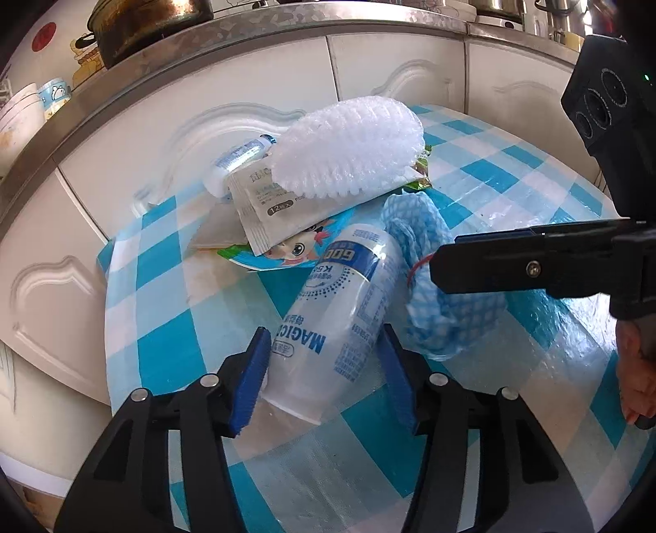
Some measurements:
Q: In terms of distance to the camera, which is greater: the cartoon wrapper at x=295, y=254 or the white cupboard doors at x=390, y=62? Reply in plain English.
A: Looking at the cartoon wrapper at x=295, y=254 and the white cupboard doors at x=390, y=62, the one further back is the white cupboard doors.
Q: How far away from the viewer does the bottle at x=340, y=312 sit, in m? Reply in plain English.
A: The distance between the lens and the bottle at x=340, y=312 is 0.097 m.
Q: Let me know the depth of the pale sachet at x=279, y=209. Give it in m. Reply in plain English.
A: Looking through the camera, the pale sachet at x=279, y=209 is about 0.171 m away.
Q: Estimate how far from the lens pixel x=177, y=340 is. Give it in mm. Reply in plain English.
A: Pixel x=177, y=340 is at a depth of 146 mm.
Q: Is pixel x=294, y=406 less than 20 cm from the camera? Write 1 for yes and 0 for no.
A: 1
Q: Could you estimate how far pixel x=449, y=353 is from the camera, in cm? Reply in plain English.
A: Pixel x=449, y=353 has a depth from the camera of 10.4 cm.
